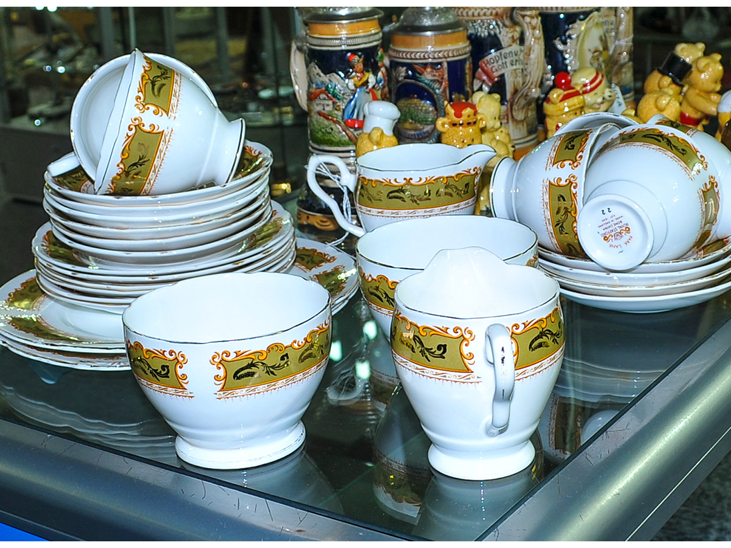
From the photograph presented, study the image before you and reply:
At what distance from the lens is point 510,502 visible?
0.59 meters

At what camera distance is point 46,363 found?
0.82 meters

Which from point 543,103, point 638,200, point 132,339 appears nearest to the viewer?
point 132,339

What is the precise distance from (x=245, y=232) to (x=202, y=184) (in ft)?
0.22

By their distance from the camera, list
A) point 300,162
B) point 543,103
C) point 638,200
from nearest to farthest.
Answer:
point 638,200, point 543,103, point 300,162

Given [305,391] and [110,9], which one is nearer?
[305,391]

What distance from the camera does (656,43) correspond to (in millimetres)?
2946

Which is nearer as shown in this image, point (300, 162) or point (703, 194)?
point (703, 194)

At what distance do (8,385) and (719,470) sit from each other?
143 cm

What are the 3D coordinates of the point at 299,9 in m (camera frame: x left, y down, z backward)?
(0.09, -0.35, -1.24)

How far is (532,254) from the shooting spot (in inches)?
28.6

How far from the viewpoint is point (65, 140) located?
3093 mm

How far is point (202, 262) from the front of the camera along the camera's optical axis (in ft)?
2.72

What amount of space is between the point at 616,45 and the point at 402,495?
38.4 inches

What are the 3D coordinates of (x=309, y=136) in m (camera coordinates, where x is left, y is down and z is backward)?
(0.07, -0.18, -1.22)

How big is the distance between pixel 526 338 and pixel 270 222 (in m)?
0.42

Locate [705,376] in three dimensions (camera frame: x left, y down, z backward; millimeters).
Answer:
(-270, 81, -734)

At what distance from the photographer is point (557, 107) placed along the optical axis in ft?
3.62

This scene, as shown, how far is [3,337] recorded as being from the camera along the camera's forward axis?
2.75 feet

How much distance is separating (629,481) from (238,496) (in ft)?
0.84

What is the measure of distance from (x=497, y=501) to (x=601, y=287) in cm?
31

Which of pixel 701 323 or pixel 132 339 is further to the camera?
pixel 701 323

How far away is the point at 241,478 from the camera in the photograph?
632mm
